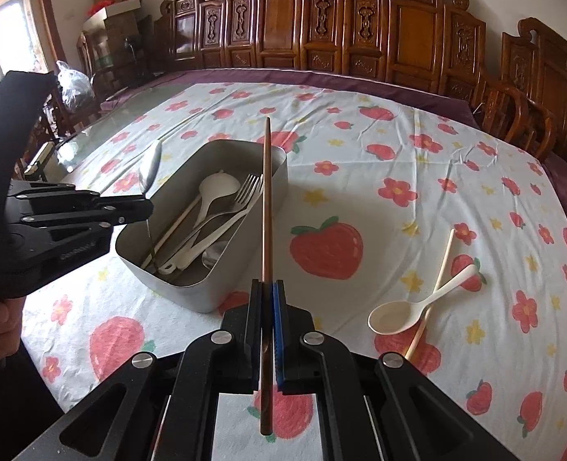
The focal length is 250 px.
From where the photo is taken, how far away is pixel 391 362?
65 mm

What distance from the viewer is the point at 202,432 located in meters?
0.042

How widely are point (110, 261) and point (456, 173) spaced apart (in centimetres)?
52.4

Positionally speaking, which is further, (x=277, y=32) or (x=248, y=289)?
(x=277, y=32)

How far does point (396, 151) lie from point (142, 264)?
0.404 m

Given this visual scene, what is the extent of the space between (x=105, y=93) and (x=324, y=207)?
1.742 metres

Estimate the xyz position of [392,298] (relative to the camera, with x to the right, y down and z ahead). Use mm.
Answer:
(104, 65, 221)

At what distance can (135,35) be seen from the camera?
1101mm

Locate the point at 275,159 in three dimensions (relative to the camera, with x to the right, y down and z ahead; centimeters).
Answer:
(-0.9, -8.7, 30.2)

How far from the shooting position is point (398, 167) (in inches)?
13.71

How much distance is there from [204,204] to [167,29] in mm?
1811

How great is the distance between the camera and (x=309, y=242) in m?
0.269

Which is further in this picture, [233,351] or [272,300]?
[272,300]

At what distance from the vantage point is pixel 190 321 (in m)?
0.216

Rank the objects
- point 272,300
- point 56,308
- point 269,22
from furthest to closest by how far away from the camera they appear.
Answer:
point 269,22, point 56,308, point 272,300

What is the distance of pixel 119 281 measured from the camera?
0.798 feet

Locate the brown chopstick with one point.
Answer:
(266,203)

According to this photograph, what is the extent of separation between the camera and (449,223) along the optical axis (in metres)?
0.274
